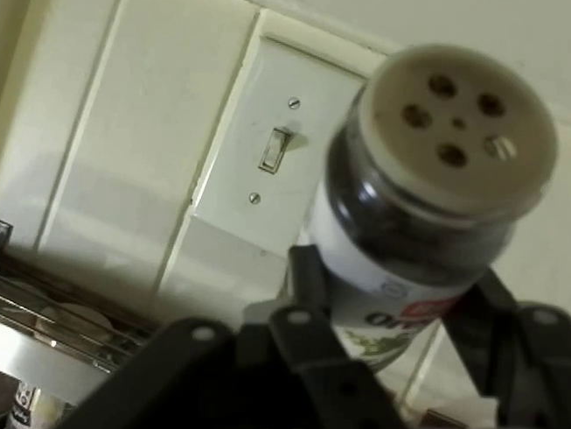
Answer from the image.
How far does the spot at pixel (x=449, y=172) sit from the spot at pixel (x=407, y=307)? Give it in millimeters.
approx. 40 millimeters

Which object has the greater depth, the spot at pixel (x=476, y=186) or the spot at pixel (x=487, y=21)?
the spot at pixel (x=487, y=21)

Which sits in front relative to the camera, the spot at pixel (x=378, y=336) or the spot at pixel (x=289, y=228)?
the spot at pixel (x=378, y=336)

